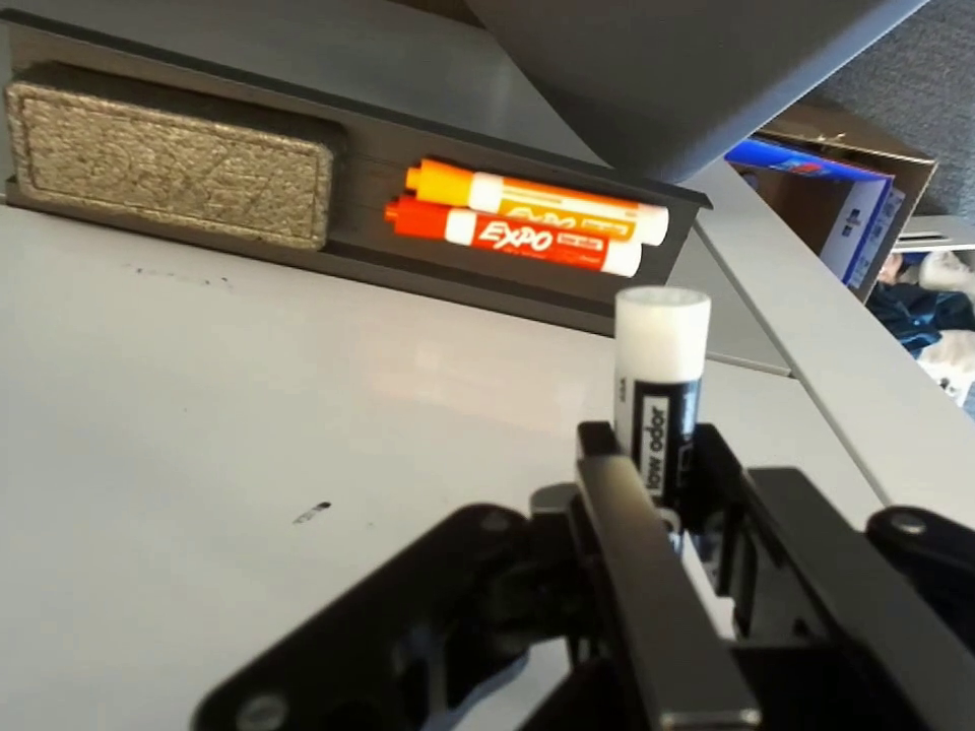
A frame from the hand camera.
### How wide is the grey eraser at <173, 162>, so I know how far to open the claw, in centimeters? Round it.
6 cm

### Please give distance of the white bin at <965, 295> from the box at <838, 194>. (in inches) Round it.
15 in

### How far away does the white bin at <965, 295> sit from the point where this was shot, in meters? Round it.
1.31 m

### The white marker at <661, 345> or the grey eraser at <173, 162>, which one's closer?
The white marker

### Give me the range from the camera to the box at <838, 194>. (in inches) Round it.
44 in

